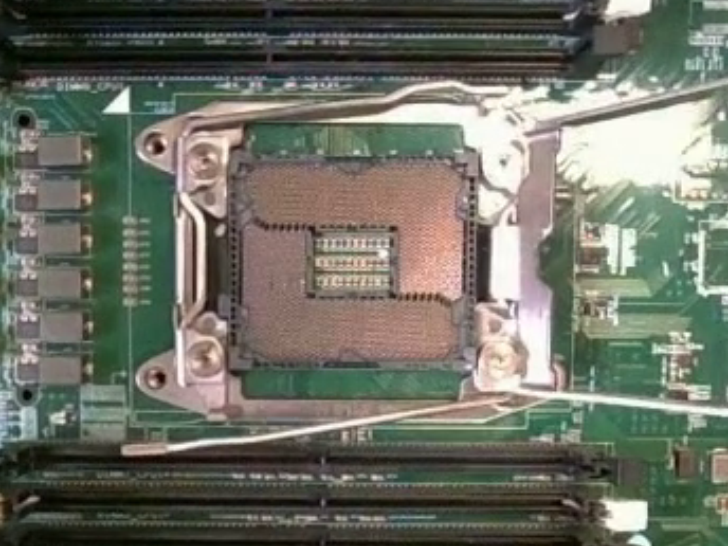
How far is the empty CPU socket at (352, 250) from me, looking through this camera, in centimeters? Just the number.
19.9
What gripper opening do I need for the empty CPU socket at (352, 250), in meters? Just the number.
0.057
